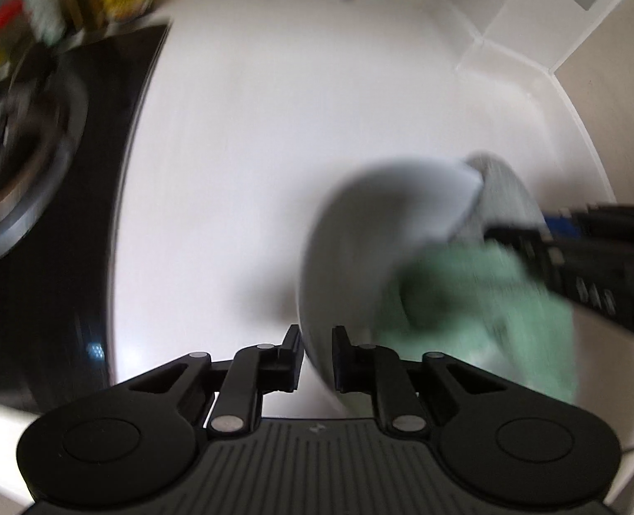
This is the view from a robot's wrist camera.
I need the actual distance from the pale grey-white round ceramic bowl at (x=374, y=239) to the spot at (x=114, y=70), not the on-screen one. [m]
About 0.312m.
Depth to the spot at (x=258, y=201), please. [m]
About 0.225m.
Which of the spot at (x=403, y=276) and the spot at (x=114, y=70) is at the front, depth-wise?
The spot at (x=403, y=276).
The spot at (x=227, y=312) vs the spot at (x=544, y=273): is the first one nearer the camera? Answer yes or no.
No.
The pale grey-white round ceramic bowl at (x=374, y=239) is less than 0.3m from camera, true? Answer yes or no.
Yes.
